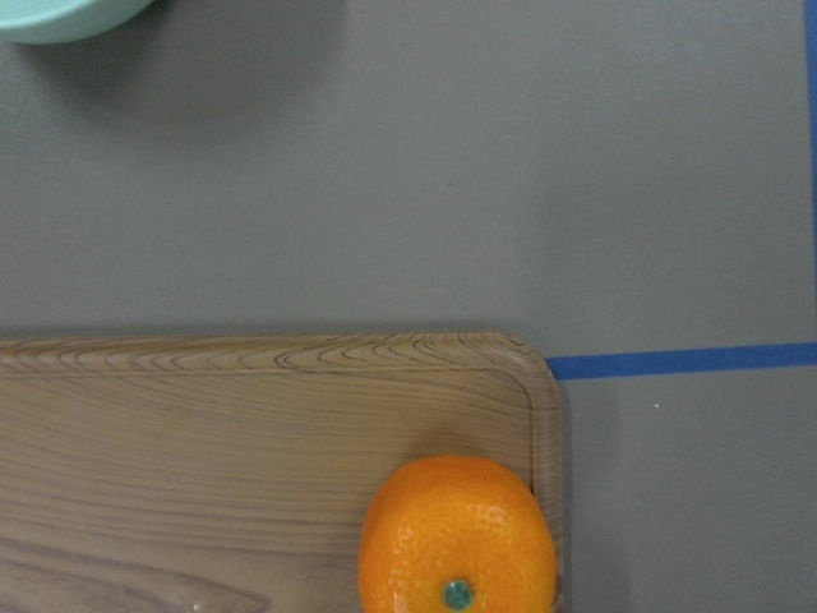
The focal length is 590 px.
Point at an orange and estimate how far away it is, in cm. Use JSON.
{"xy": [455, 539], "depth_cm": 19.2}
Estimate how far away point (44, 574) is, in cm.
24.5
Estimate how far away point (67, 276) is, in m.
0.251
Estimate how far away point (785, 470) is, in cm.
26.2
